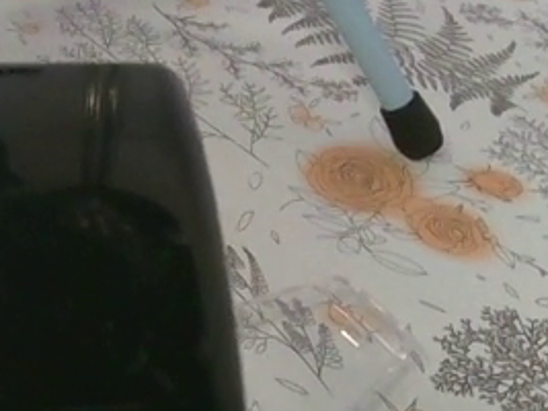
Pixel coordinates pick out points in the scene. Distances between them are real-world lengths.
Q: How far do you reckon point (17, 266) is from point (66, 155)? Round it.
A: 0.01 meters
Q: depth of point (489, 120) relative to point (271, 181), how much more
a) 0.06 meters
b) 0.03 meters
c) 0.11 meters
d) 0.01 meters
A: a)
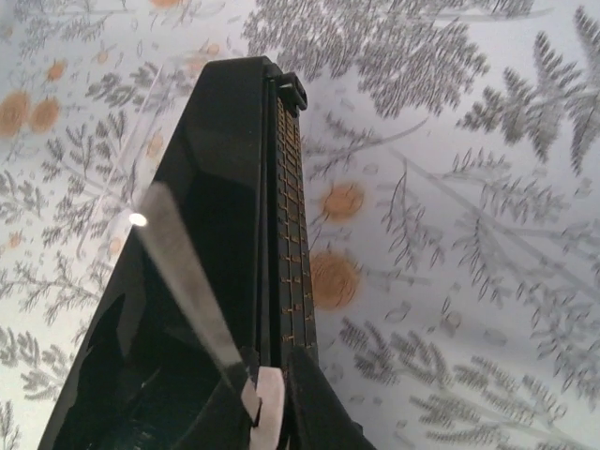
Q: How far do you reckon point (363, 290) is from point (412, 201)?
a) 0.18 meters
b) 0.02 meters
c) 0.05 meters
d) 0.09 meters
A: c)
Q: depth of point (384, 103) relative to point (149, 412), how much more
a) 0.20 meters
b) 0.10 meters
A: b)
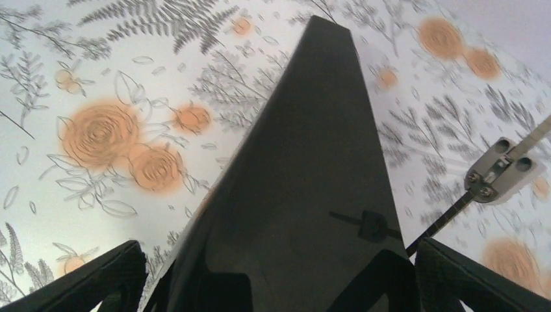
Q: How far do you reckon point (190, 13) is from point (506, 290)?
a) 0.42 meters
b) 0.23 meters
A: b)
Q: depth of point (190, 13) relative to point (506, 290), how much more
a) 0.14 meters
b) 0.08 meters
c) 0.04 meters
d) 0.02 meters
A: a)
